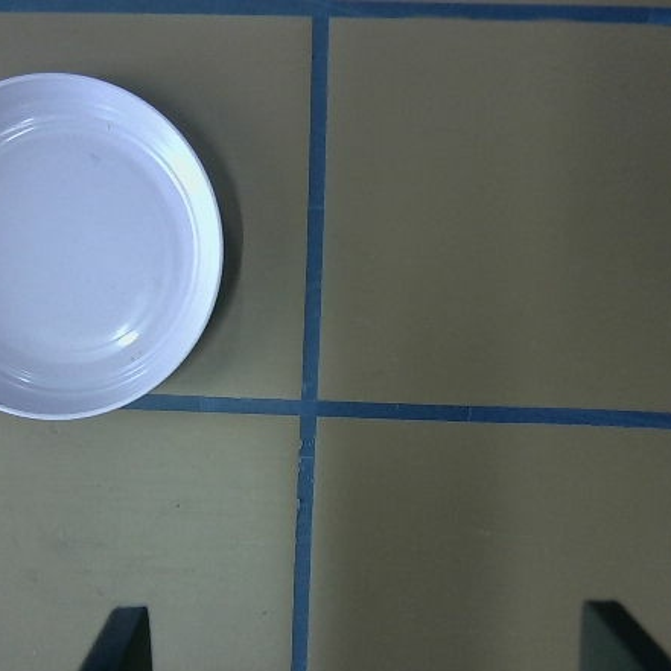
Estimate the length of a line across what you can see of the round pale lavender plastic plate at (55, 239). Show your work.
Physical span ≈ 19.8 cm
Edges: (53, 73), (53, 419)
Span in pixels = 419 - 73 = 346 px
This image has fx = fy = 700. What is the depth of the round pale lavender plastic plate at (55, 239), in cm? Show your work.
Depth = focal length * physical span / span in pixels = 700 * 19.8 / 346 = 40.1 cm
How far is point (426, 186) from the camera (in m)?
0.419
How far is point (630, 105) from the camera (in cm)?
41.2
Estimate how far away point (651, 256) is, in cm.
41.7
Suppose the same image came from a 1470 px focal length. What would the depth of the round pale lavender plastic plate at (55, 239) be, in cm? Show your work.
Depth = focal length * physical span / span in pixels = 1470 * 19.8 / 346 = 84.1 cm
